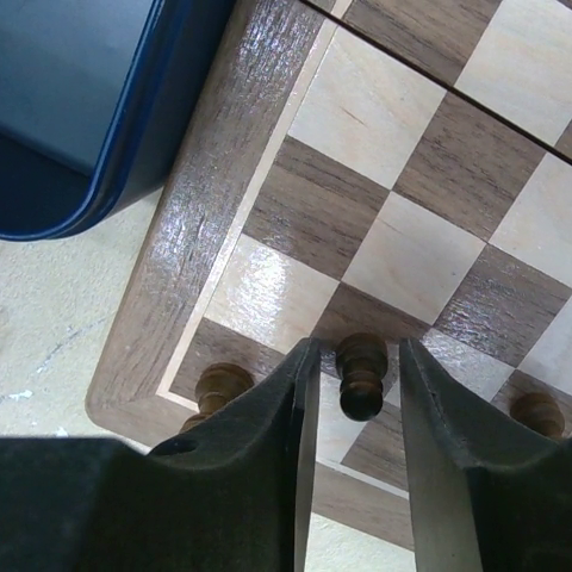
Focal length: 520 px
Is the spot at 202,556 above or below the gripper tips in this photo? Below.
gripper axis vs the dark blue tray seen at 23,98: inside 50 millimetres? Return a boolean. False
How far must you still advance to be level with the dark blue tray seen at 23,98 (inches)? Roughly 2.2 inches.
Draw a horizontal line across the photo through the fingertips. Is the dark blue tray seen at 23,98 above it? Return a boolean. True.
